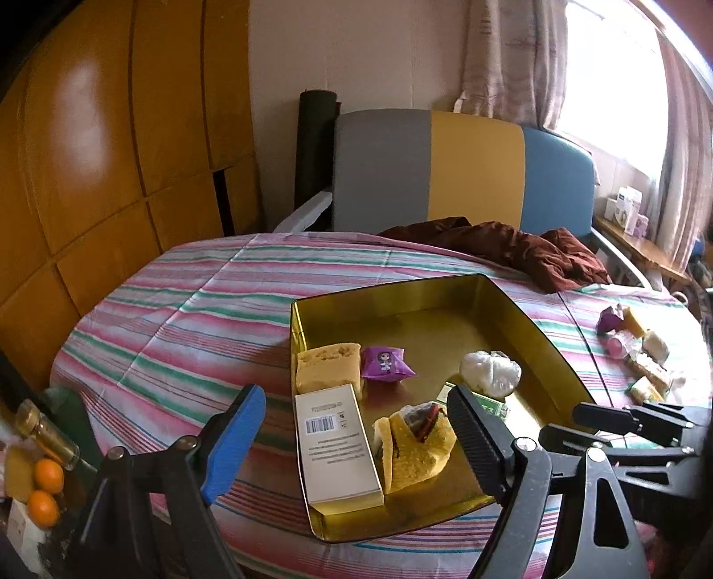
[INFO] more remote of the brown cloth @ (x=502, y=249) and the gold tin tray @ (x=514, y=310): brown cloth
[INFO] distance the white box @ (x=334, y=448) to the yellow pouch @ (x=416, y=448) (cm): 6.1
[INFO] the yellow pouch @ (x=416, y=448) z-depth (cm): 18.3
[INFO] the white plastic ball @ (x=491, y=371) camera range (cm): 25.3
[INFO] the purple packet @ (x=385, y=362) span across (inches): 1.8
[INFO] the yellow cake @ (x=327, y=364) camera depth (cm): 27.2
